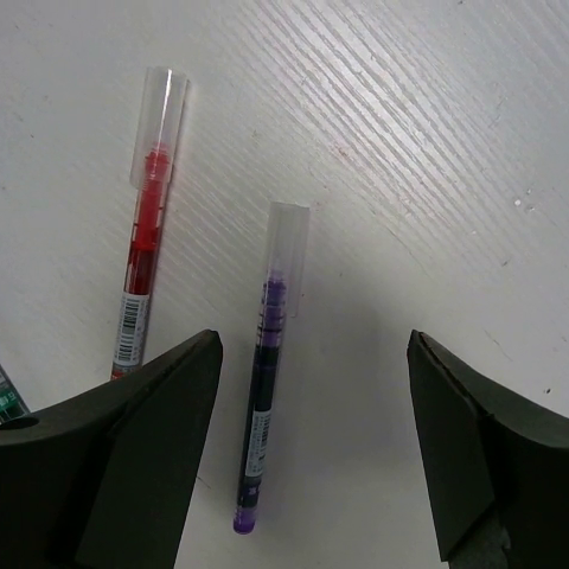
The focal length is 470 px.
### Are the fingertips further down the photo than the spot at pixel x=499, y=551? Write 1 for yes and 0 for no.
0.

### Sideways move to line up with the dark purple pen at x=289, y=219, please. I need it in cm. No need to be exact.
1 centimetre to the left.

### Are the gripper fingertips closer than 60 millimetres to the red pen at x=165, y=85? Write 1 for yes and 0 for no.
0

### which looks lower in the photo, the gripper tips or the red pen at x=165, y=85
The gripper tips are lower in the photo.

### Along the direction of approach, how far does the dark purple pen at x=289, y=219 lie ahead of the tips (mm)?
It's 51 millimetres.

